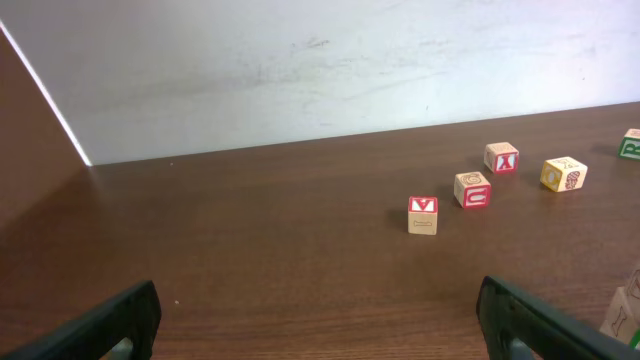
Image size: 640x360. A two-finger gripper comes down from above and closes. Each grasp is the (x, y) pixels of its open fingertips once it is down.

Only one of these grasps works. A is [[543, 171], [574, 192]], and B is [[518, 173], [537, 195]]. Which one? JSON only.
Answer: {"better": "A", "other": "misses"}

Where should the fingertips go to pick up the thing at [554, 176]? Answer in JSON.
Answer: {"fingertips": [[525, 177], [599, 183]]}

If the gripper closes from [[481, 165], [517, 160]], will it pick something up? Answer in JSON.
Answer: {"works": true}

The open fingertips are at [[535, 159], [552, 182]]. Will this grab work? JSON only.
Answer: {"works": false, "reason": "misses"}

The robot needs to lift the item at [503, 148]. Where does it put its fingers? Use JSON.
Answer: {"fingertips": [[474, 163], [527, 163]]}

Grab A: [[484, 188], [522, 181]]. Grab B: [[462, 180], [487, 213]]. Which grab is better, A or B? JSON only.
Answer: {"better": "B", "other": "misses"}

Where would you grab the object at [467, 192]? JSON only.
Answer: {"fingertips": [[441, 191], [503, 201]]}

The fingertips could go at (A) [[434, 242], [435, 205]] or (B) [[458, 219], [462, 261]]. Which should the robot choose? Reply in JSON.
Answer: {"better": "A", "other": "misses"}

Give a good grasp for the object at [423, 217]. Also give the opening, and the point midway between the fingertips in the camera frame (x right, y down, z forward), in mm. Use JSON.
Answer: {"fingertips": [[399, 220], [446, 223]], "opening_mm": 52, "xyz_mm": [117, 47, 368]}

